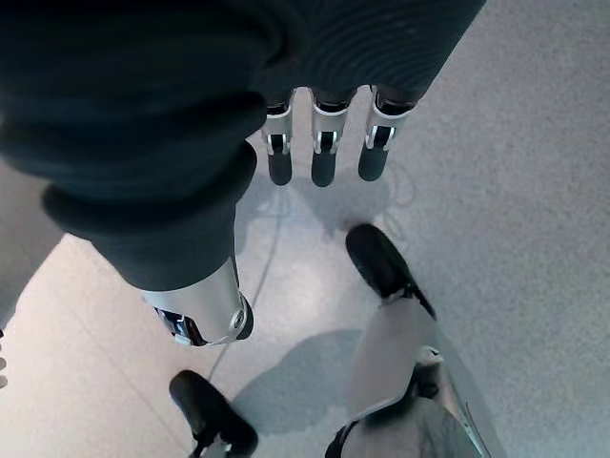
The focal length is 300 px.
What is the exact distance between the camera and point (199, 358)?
1.976 ft

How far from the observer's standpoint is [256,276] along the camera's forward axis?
22.49 inches

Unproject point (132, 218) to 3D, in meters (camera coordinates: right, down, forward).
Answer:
(-0.041, -0.006, 0.077)

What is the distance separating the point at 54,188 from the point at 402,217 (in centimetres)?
50.9

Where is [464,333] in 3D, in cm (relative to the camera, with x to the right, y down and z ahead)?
(29.0, 15.0, 50.5)

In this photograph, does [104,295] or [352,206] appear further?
[104,295]

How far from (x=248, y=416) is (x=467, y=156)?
0.610 metres

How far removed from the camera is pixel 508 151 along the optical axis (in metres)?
0.476

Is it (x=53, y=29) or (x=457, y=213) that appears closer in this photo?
(x=53, y=29)

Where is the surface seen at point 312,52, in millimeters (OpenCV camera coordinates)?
(5, -44, 70)

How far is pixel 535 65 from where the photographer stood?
0.460 m

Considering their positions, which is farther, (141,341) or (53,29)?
(141,341)

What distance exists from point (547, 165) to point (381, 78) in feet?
1.770

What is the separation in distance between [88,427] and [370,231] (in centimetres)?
75.1

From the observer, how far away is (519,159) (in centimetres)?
47.4

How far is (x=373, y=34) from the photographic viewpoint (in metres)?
0.067

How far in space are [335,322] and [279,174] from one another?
1.341 feet

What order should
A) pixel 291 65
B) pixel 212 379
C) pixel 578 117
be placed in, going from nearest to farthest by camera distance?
pixel 291 65 < pixel 578 117 < pixel 212 379

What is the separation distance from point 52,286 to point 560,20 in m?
1.070

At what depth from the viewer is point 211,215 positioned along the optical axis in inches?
3.41

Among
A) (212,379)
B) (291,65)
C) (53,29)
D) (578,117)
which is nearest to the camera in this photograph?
(53,29)

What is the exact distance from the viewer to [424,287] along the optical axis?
1.689 ft

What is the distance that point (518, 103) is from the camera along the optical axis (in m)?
0.468
